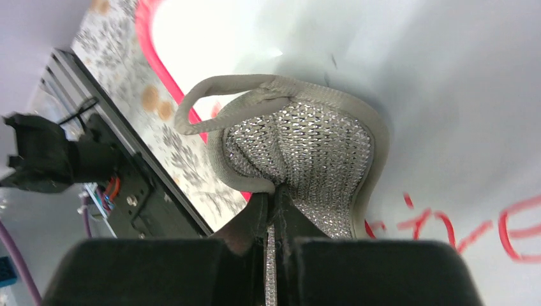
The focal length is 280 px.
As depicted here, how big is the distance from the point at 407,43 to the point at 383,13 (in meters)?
0.015

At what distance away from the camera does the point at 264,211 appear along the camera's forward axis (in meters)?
0.105

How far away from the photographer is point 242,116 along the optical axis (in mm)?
118

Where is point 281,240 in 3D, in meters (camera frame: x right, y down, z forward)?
(0.002, 0.024, 0.078)

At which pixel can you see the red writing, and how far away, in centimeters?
(446, 223), 15.4 centimeters

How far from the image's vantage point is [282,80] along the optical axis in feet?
0.375

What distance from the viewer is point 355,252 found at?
0.033 m

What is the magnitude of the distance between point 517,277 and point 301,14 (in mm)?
196

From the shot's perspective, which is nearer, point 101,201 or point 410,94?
point 410,94

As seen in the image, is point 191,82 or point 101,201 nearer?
point 191,82

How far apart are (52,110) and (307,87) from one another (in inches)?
24.40

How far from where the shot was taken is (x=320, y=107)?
0.388 feet

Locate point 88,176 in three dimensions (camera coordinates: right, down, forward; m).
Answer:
(-0.259, 0.028, 0.383)

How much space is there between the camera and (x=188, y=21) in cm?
11.5

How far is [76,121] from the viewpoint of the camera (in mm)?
467

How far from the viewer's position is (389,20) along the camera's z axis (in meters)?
0.104

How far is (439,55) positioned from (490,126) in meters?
0.042

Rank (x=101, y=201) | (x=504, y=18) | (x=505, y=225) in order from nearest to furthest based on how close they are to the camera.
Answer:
(x=504, y=18) → (x=505, y=225) → (x=101, y=201)
